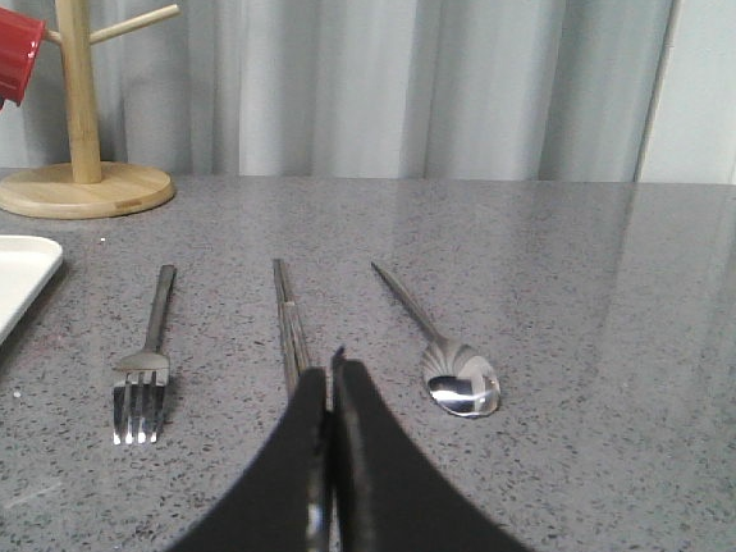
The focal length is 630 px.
**Question:** If this image were spun half a turn, would the gripper appear left of the spoon at pixel (458, 378)?
[1] yes
[2] no
**Answer:** [2]

**Question:** Which side of the spoon at pixel (458, 378) is the inner side, facing the fork at pixel (142, 378), in the image, left or right?
[1] right
[2] left
**Answer:** [2]

**Question:** Which image half, right or left, should the arm drop a lid in so it shares a side with the fork at pixel (142, 378)?
[1] left
[2] right
**Answer:** [1]

